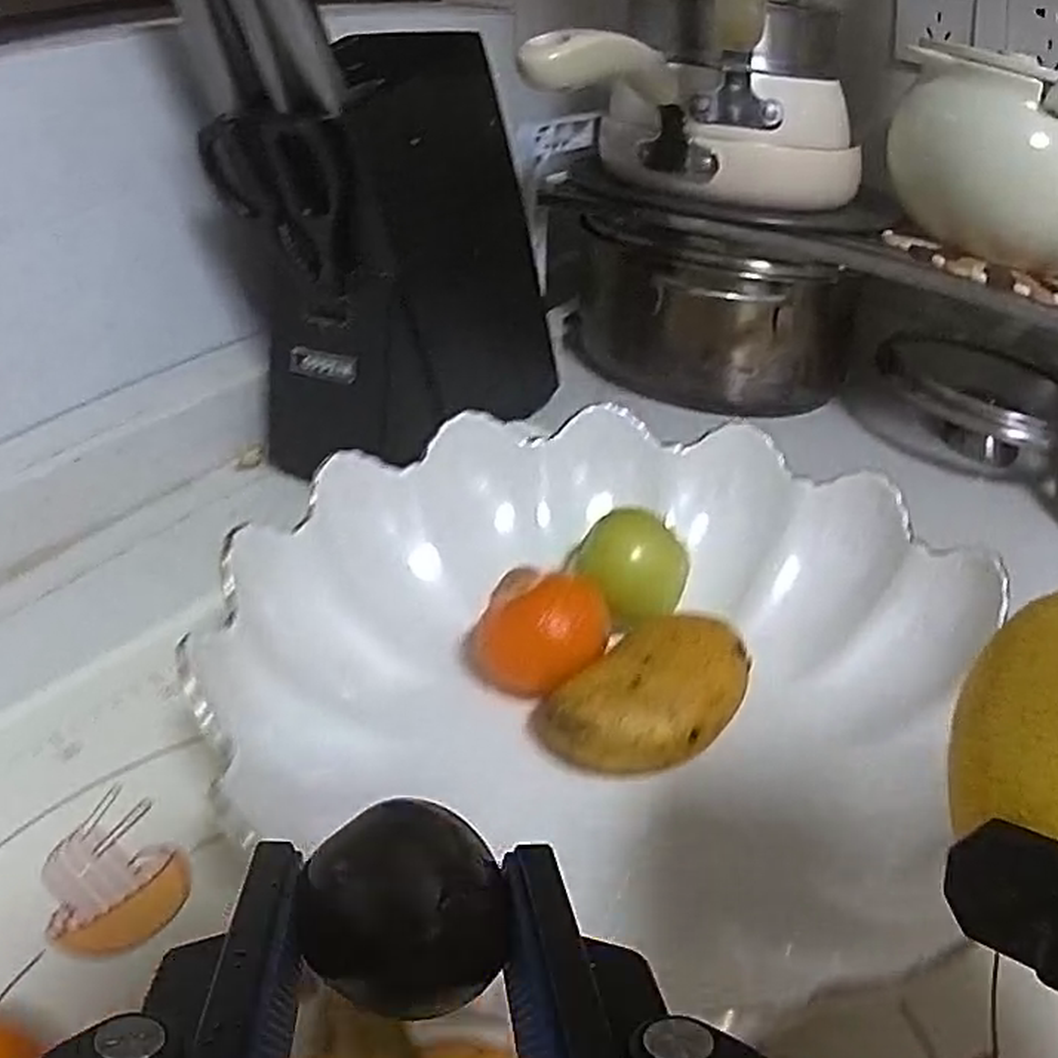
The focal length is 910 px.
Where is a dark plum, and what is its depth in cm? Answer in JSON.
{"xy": [406, 926], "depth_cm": 10.6}
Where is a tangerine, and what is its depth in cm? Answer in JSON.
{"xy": [543, 634], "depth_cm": 31.0}
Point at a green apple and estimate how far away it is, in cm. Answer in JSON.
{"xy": [631, 560], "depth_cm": 33.4}
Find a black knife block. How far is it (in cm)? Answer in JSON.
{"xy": [399, 257], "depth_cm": 39.0}
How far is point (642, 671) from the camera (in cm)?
29.1
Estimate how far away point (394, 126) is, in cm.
35.4
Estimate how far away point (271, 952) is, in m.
0.095
